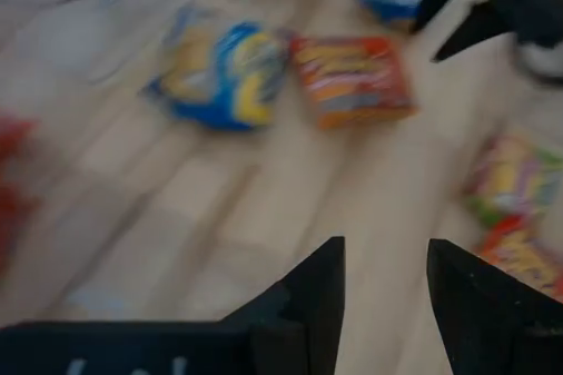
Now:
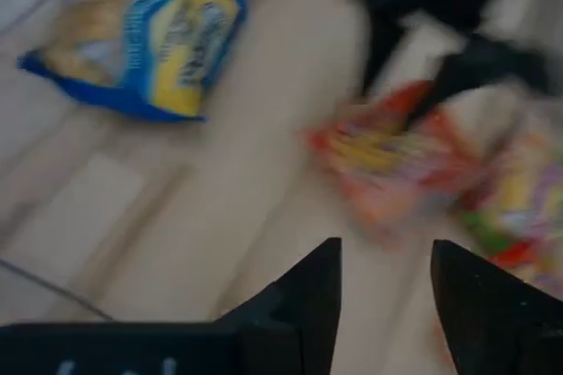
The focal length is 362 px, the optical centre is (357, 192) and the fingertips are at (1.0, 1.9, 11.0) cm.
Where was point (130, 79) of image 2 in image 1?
[218, 100]
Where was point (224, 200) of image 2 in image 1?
[284, 191]
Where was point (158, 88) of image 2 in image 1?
[237, 106]
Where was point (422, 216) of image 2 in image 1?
[433, 200]
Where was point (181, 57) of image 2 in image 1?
[253, 83]
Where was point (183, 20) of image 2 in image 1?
[251, 55]
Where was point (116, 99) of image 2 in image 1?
[206, 114]
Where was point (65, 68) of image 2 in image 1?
[174, 92]
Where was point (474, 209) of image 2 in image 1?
[472, 194]
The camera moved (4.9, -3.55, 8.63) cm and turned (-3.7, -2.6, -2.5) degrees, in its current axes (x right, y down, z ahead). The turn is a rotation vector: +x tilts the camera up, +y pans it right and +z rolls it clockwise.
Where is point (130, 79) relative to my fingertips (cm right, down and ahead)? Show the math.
Match in image 1: (218, 100)
Lens distortion: small
Without the rotation = (218, 100) rotated by (3.7, 2.6, 2.5) degrees = (239, 71)
Parallax in x = 239 − 130 = 109 px
Pixels from centre = 239 − 357 = -118 px
Depth = (focal length × move right − pixels from centre × move ahead) ÷ parallax = (362 × 4.9 − (-118) × 8.63) ÷ 109 = (1773.8 − (-1018.34)) ÷ 109 = 2792.14 ÷ 109 = 25.6 cm
Right of the camera ≈ -16.3 cm
Down from the camera ≈ -8.1 cm
From the fingertips = (right, down, depth) − fingertips = (-16.3, -8.1, 25.6) − (1.0, 1.9, 11.0) = (-17.3, -10.0, 14.6) cm
Between the fingers? no
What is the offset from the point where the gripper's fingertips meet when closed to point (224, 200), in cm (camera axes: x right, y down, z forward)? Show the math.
Match in image 1: (284, 191)
Lens distortion: small
Without the rotation = (284, 191) rotated by (3.7, 2.6, 2.5) degrees = (301, 165)
Parallax in x = 301 − 224 = 77 px
Pixels from centre = 301 − 357 = -56 px
Depth = (focal length × move right − pixels from centre × move ahead) ÷ parallax = (362 × 4.9 − (-56) × 8.63) ÷ 77 = (1773.8 − (-483.28)) ÷ 77 = 2257.08 ÷ 77 = 29.3 cm
Right of the camera = (x − centre x) × depth ÷ focal length = (224 − 357) × 29.3 ÷ 362 = -10.8 cm
Down from the camera = (y − centre y) × depth ÷ focal length = (200 − 192) × 29.3 ÷ 362 = 0.6 cm
From the fingertips = (right, down, depth) − fingertips = (-10.8, 0.6, 29.3) − (1.0, 1.9, 11.0) = (-11.8, -1.3, 18.3) cm
Between the fingers? no
